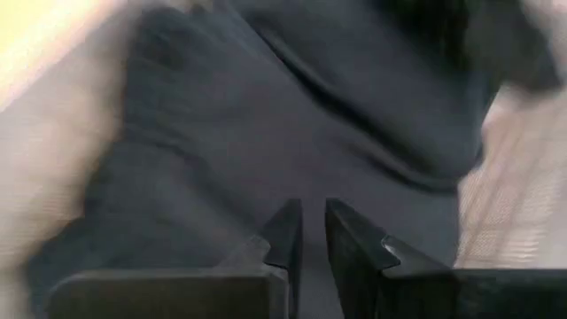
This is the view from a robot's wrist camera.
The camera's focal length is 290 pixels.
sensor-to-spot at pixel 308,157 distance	184mm
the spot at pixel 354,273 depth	66mm
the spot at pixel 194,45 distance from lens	189mm
